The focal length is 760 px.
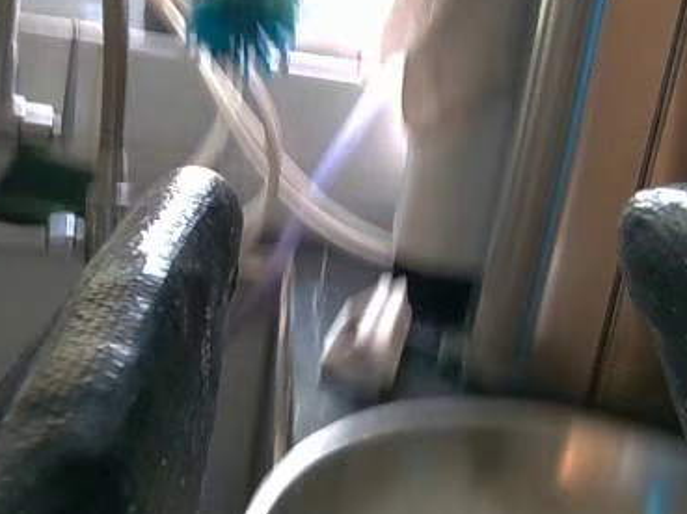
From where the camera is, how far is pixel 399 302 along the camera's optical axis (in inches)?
14.96

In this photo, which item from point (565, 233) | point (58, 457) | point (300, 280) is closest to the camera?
point (58, 457)

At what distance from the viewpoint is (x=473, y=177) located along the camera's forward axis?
0.41 m

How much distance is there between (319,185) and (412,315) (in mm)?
140

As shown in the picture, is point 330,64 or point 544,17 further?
point 330,64

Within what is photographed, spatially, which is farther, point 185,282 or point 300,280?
point 300,280

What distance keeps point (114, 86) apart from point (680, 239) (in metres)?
0.34

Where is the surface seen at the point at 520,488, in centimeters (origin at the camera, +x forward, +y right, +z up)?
(23.7, 5.5, -7.1)

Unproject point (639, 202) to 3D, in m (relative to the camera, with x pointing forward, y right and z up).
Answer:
(0.098, 0.039, 0.007)

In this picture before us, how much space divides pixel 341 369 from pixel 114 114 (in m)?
0.17

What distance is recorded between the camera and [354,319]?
39.0 cm

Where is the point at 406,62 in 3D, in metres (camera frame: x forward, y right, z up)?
(0.402, 0.035, 0.107)

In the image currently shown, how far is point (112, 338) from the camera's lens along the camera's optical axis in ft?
0.20

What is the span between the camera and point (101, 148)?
0.38m

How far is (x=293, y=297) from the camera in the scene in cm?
43.9

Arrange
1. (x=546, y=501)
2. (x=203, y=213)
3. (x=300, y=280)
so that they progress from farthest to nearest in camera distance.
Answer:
(x=300, y=280), (x=546, y=501), (x=203, y=213)

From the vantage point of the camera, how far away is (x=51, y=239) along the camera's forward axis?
383 millimetres

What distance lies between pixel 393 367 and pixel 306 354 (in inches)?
1.76

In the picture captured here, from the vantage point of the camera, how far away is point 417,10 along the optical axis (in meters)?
0.47

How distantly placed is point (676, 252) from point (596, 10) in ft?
0.83

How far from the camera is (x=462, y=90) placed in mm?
397

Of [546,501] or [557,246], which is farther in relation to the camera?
[557,246]

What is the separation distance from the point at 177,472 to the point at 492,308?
29.5 centimetres
